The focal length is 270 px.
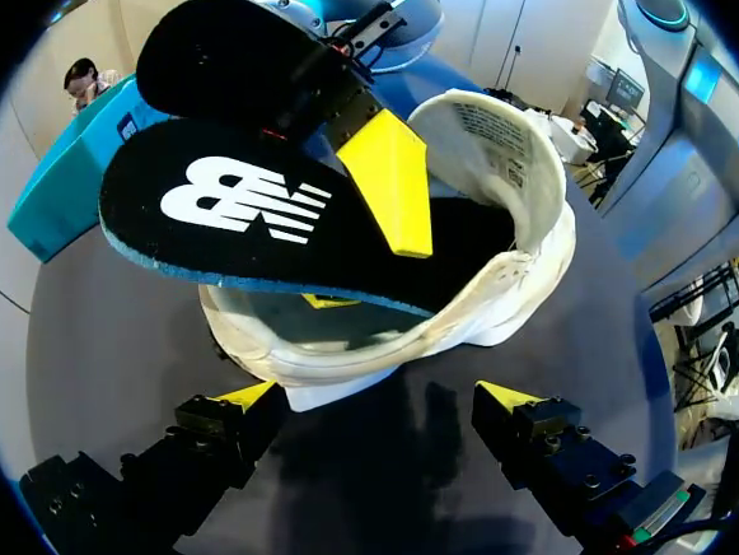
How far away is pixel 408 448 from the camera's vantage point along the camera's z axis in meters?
0.157

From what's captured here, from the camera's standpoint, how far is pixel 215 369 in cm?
17.6

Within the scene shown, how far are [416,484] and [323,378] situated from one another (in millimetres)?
119

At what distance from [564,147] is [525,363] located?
7.402 ft

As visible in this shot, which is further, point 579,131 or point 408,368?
point 579,131

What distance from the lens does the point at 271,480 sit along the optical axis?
141 millimetres

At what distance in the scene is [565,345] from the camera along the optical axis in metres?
0.191

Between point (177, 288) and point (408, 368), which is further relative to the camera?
point (177, 288)

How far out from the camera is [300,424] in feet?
0.534

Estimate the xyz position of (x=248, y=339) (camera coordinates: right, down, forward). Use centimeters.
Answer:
(-4.5, 2.2, 9.1)

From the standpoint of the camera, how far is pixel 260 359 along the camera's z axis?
0.094 meters

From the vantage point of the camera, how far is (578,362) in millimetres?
183

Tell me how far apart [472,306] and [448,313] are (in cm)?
1.3

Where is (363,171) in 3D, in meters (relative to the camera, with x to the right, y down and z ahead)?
(-0.002, -0.029, 0.070)

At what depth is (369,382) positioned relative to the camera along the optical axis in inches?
6.83

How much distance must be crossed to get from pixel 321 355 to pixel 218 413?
47 millimetres

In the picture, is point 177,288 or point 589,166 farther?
point 589,166

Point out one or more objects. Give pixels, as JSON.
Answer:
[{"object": "insole", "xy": [248, 215]}]
